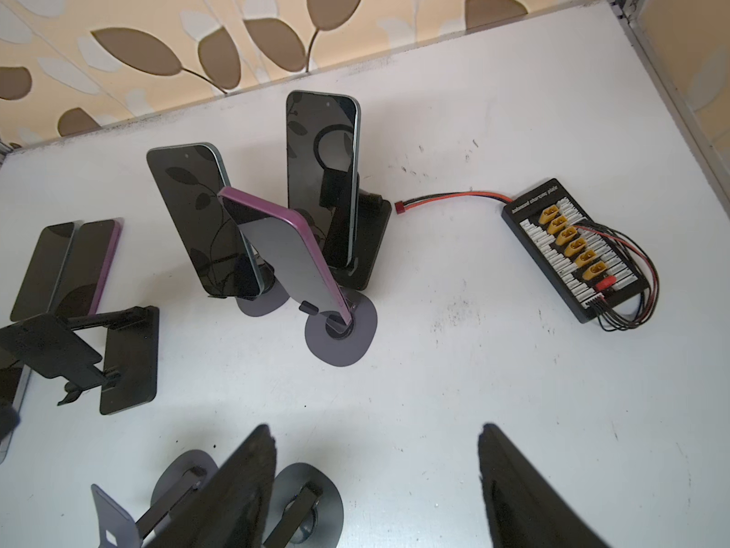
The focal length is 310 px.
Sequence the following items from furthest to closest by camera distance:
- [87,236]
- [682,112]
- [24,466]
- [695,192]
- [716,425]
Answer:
[87,236], [24,466], [682,112], [695,192], [716,425]

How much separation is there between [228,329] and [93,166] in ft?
1.474

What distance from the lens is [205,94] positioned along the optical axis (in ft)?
1.787

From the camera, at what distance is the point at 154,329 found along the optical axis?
1.351 feet

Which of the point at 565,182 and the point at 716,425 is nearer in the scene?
the point at 716,425

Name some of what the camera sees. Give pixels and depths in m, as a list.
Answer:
- black charging board [576, 247]: 0.310 m

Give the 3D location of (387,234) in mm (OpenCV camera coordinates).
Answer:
(29, -48, 388)

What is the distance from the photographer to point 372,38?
510mm

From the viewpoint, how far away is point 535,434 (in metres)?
0.283

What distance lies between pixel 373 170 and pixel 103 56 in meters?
0.451

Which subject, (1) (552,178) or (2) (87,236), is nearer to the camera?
(1) (552,178)

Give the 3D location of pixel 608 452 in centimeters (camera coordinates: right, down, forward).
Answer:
(21.4, 14.6, 26.6)

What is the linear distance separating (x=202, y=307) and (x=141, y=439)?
154 millimetres

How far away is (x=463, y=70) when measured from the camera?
455mm

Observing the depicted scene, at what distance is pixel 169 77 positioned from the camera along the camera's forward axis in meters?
0.513

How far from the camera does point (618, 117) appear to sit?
372mm

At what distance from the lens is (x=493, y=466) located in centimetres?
8.6

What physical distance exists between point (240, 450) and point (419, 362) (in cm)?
26.4
